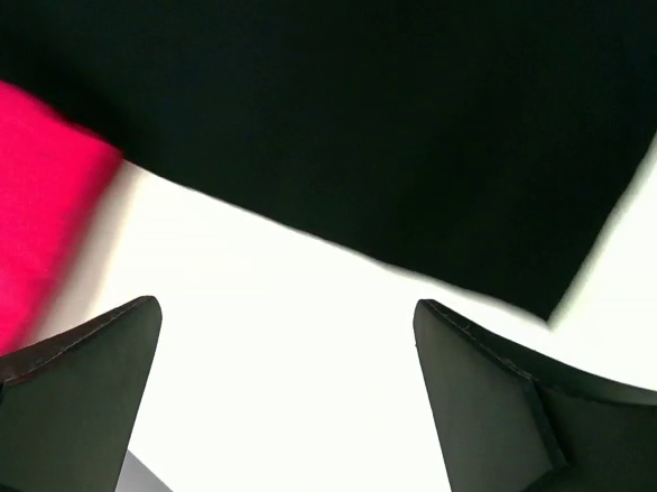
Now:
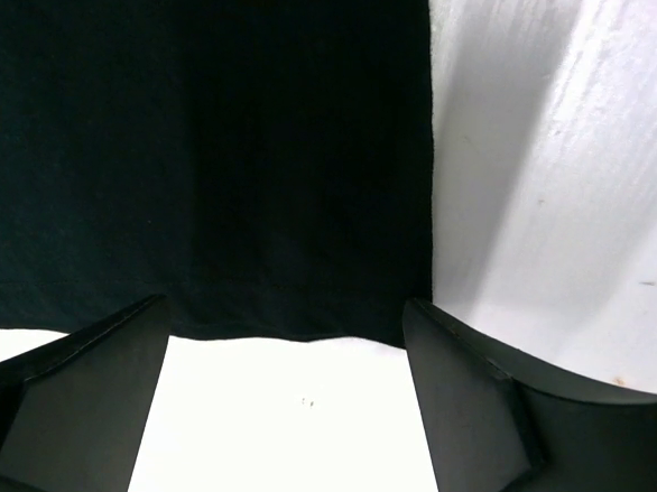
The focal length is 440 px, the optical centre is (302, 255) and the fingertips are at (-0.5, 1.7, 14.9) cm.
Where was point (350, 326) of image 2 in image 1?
[505, 291]
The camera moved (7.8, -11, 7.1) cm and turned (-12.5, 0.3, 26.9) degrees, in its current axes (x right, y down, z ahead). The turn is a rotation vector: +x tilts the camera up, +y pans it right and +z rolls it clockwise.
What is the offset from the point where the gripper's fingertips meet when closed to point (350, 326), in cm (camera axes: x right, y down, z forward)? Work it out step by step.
In image 1: (505, 291)
Lens distortion: small
Corrected for the turn = (505, 291) rotated by (12.5, -0.3, -26.9) degrees = (480, 100)
Shift in y = 100 − 326 = -226 px
Pixels from centre = 100 − 255 = -155 px
Depth = (focal length × move down − pixels from centre × move ahead) ÷ shift = (440 × (-11) − (-155) × 7.1) ÷ (-226) = (-4840 − (-1100.5)) ÷ (-226) = -3739.5 ÷ (-226) = 16.5 cm
Right of the camera = (x − centre x) × depth ÷ focal length = (350 − 302) × 16.5 ÷ 440 = 1.8 cm
Down from the camera = (y − centre y) × depth ÷ focal length = (326 − 255) × 16.5 ÷ 440 = 2.7 cm
Offset = (right, down, depth) − fingertips = (1.8, 2.7, 16.5) − (-0.5, 1.7, 14.9) = (2.3, 1.0, 1.6) cm
Is that point where the fingertips would close? no
